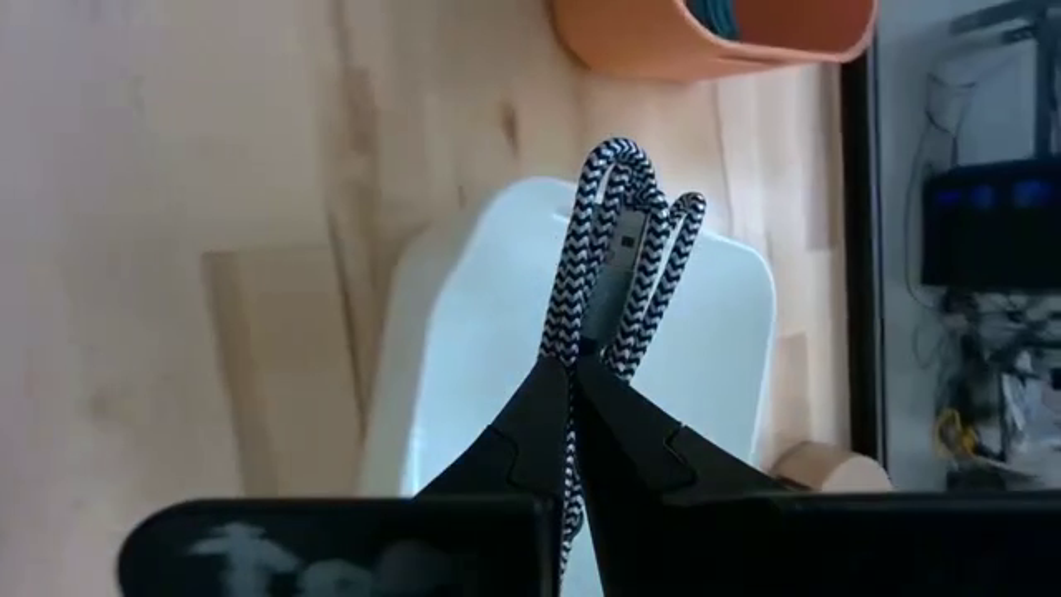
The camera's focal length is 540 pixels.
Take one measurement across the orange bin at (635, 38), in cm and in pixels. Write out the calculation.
Real span ≈ 14.2 cm
Edges: (562, 40), (869, 40)
Apparent span = 869 - 562 = 307 px
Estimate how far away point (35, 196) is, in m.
0.158
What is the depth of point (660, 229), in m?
0.110
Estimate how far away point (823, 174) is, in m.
0.376
